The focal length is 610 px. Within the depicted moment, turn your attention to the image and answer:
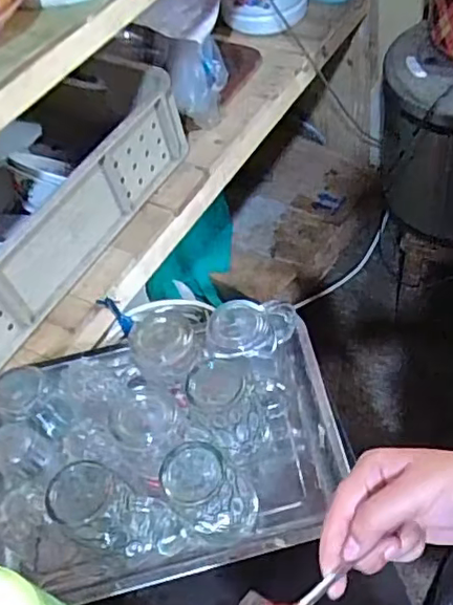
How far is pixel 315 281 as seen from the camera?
1483 millimetres

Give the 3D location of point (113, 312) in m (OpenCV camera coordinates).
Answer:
(-0.157, 0.017, 0.920)

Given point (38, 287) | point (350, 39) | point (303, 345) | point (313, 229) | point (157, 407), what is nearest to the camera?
point (157, 407)

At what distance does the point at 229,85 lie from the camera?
110.2 cm

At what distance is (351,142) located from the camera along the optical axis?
1.629 meters

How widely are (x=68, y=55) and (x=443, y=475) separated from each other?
1.976ft

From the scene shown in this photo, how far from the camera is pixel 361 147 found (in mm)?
1636

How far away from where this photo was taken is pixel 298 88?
114.9 cm

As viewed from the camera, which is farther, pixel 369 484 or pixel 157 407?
pixel 157 407

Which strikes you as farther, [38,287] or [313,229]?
[313,229]

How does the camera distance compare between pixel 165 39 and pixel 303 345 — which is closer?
pixel 303 345

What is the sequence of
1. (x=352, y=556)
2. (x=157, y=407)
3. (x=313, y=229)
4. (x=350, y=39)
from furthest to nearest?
(x=313, y=229), (x=350, y=39), (x=157, y=407), (x=352, y=556)

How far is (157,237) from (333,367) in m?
0.739

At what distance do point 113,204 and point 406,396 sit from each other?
880 mm

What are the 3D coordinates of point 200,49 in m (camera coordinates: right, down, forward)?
(-0.035, -0.422, 1.053)

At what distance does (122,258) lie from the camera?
0.927 meters

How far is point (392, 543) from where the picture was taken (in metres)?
0.336

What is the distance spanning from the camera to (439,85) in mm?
1062

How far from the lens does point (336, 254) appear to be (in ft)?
5.020

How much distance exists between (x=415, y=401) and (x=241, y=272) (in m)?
0.530

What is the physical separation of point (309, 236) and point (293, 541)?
1019mm

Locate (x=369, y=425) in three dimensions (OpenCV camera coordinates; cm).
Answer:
(34.9, 29.6, 141.9)

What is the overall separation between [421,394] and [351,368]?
0.185 m
